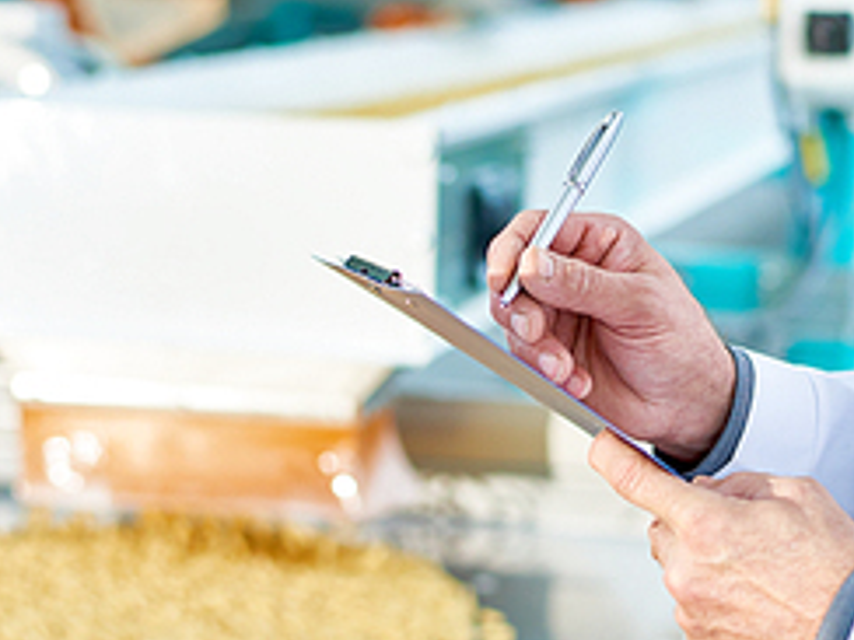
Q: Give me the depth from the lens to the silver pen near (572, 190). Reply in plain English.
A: The camera is separated from the silver pen near (572, 190) by 154 cm.
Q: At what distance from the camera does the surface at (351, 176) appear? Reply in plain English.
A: From the viewpoint of this photo, the surface at (351, 176) is 215 cm away.
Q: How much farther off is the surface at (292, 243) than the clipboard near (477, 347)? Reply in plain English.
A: Depth-wise, the surface at (292, 243) exceeds the clipboard near (477, 347) by 74 cm.
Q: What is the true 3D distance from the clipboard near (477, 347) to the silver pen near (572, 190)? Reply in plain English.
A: Measured point to point, the clipboard near (477, 347) and the silver pen near (572, 190) are 16 cm apart.
